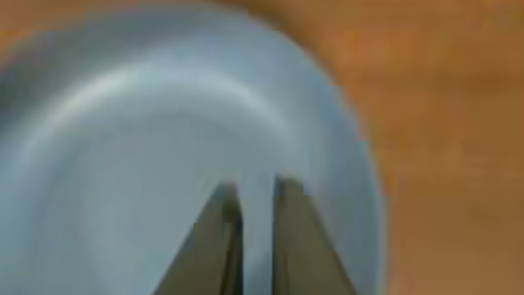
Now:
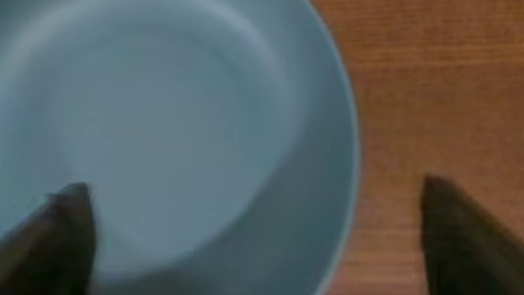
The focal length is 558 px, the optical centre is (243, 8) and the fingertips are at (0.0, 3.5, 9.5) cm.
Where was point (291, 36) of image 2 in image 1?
[319, 129]
